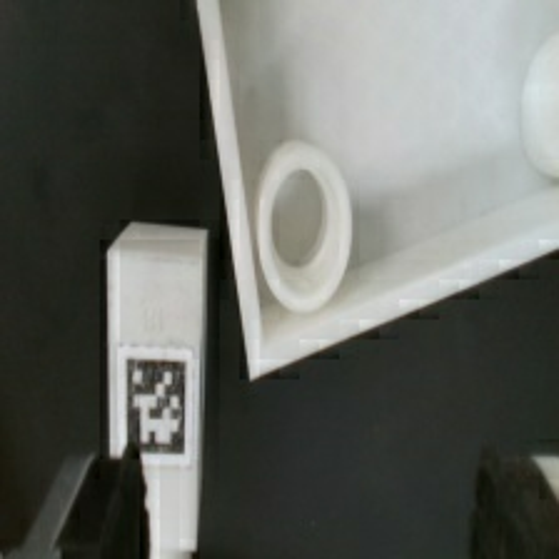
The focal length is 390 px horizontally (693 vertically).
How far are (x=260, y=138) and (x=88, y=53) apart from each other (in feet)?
0.213

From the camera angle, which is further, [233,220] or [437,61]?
[437,61]

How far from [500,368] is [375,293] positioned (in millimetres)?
82

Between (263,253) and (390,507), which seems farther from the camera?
(390,507)

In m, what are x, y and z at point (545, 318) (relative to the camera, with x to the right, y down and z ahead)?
(0.122, 0.011, 0.184)

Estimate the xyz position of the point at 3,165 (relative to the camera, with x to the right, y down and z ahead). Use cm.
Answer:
(-10.3, -2.3, 14.6)

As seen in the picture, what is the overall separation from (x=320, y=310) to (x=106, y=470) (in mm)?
84

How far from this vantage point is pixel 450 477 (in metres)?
0.189

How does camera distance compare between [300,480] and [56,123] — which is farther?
[300,480]

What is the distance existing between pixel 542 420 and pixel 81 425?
0.691 ft

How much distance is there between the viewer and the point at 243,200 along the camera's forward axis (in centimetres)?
13.0

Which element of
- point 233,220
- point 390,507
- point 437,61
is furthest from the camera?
point 390,507

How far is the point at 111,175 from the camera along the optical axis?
0.496 ft

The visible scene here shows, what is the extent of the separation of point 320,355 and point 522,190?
0.313 ft

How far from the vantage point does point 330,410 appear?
17.6 centimetres

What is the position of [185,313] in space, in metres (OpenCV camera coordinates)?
(-0.033, 0.007, 0.134)

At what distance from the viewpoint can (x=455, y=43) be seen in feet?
0.523

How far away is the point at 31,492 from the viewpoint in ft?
0.537

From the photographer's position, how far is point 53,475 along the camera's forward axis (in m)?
0.164

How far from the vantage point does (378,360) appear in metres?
0.176

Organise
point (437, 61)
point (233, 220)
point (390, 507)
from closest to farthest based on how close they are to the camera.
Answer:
point (233, 220), point (437, 61), point (390, 507)

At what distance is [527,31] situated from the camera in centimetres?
16.2

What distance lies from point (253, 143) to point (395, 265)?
0.206ft
